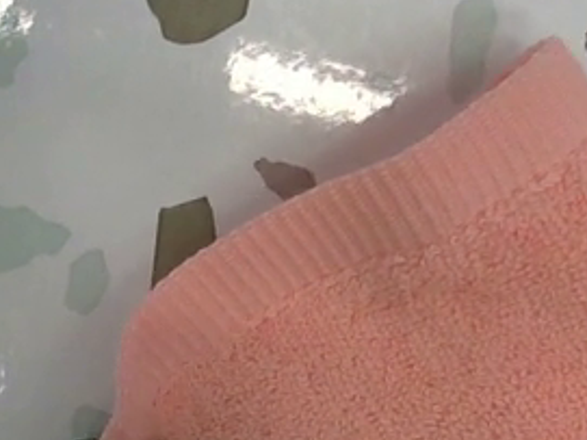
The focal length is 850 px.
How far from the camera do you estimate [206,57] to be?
139 mm

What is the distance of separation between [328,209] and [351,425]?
37 mm

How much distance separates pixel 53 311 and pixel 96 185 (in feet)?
0.075

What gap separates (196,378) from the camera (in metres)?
0.141

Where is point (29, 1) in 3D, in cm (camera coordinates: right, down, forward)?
(-4.2, -3.4, 13.3)

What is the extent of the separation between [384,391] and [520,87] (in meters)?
0.053

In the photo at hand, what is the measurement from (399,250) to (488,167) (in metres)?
0.019

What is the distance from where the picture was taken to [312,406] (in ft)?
0.469

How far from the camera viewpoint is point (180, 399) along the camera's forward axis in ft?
0.461

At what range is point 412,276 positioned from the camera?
14.3 cm

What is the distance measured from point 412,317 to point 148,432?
0.048 meters

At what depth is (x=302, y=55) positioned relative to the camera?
14.2 cm

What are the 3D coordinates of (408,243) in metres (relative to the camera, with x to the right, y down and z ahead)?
(0.018, 0.004, 0.141)

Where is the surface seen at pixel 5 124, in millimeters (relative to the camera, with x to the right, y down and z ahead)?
(-47, -16, 135)

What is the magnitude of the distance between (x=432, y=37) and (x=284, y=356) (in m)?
0.057

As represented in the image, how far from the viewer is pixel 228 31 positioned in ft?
0.456

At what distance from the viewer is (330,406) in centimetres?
14.3

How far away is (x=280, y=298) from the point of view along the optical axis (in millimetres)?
141
